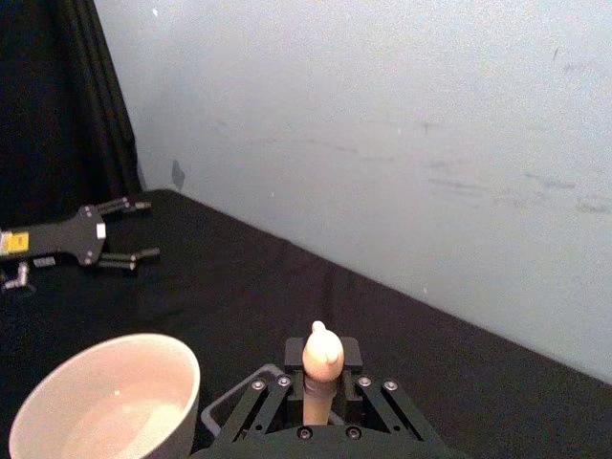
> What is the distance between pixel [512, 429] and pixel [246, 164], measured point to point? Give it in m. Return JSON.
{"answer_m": 0.523}
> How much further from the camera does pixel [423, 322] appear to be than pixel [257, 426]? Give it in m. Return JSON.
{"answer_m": 0.324}
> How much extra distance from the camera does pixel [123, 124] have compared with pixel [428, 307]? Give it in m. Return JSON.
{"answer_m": 0.473}
